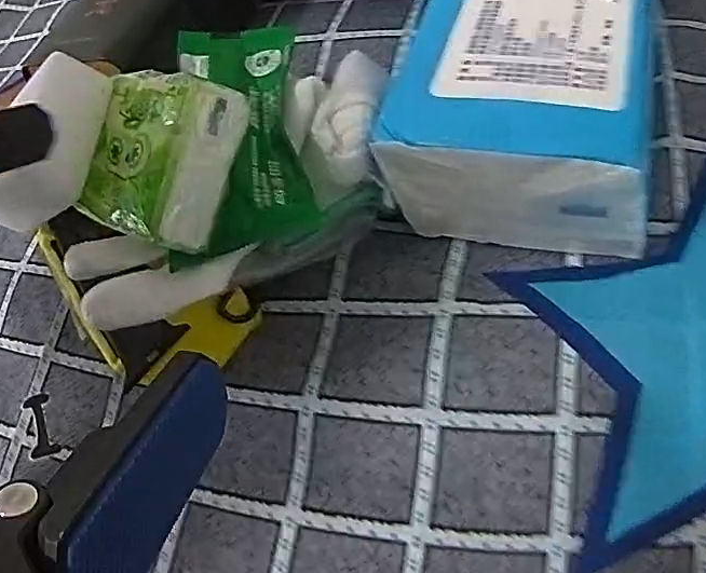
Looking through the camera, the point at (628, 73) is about 7.6 inches away.
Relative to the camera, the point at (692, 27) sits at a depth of 10.5 inches.
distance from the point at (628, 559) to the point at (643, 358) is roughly 2.6 inches
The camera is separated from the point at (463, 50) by 8.6 inches.
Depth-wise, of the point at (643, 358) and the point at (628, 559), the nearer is the point at (628, 559).
